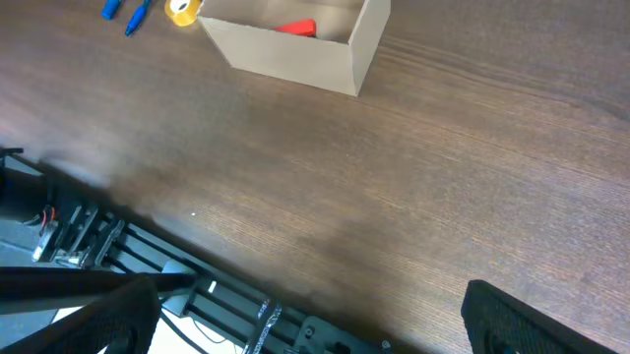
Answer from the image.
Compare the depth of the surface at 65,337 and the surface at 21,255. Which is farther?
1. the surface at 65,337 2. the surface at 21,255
2. the surface at 21,255
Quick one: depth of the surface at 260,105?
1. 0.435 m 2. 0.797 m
1. 0.435 m
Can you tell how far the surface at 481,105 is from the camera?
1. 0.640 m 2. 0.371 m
2. 0.371 m
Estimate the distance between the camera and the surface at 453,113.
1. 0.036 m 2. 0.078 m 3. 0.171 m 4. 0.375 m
4. 0.375 m
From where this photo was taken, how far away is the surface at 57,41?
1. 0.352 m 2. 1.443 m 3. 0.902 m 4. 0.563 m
4. 0.563 m
